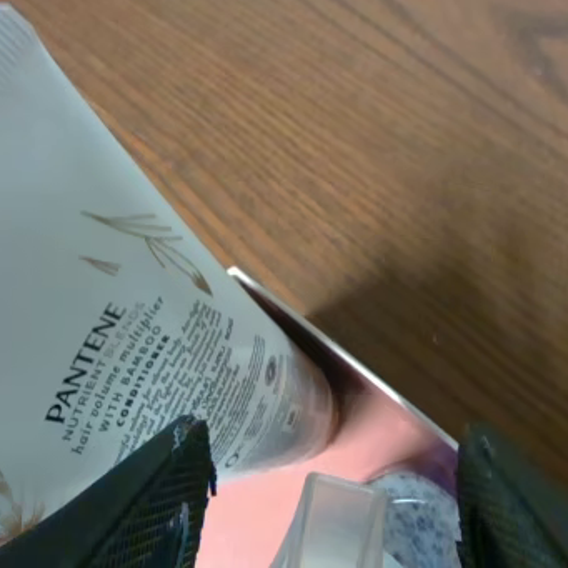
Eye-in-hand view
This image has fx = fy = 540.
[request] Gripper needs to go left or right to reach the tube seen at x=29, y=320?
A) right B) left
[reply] B
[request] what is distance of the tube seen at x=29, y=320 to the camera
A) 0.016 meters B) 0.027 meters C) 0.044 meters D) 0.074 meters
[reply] D
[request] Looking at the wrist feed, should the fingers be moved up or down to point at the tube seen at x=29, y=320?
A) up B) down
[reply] A
